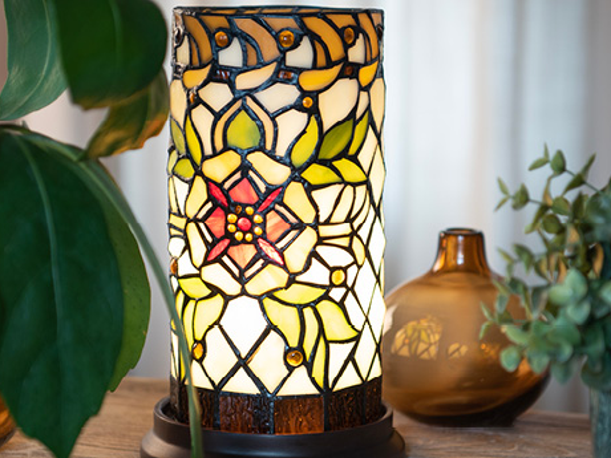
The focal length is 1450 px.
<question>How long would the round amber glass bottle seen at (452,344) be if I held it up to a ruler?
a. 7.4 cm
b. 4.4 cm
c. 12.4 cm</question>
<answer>c. 12.4 cm</answer>
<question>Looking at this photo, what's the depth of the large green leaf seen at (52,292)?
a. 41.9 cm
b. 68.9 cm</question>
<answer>b. 68.9 cm</answer>
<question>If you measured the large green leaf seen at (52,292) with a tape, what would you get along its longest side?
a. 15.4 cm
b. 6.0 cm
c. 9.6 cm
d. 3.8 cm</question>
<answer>a. 15.4 cm</answer>
